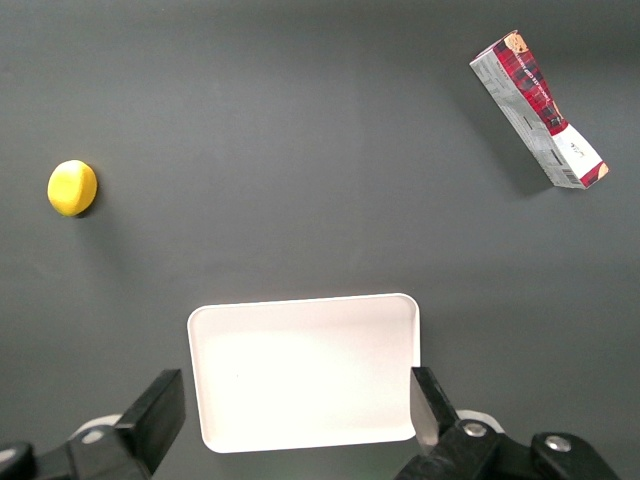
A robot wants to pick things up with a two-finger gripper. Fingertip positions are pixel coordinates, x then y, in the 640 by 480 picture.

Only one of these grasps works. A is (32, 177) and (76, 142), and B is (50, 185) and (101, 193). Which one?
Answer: B

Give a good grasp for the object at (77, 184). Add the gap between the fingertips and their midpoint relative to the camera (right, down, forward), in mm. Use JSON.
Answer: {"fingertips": [[75, 216], [82, 159]], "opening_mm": 90, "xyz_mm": [-375, -87, 593]}

